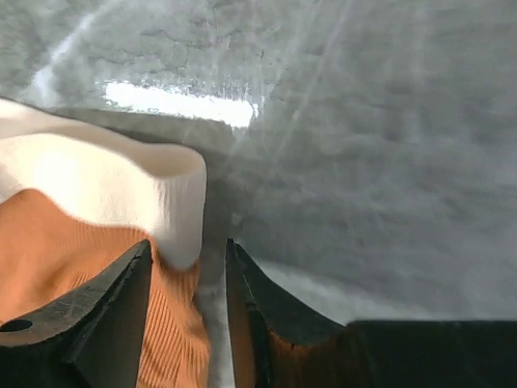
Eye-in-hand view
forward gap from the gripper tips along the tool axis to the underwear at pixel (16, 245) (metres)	0.038
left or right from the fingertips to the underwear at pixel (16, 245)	left
